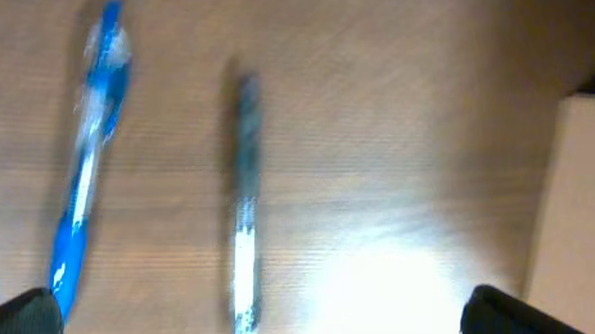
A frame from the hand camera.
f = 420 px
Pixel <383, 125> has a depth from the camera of 0.21 metres.
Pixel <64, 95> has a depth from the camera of 0.16 metres.
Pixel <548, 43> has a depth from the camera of 0.23 metres.
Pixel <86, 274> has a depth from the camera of 0.18 metres.
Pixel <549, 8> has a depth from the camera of 0.22 metres.
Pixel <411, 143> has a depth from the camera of 0.21 metres.
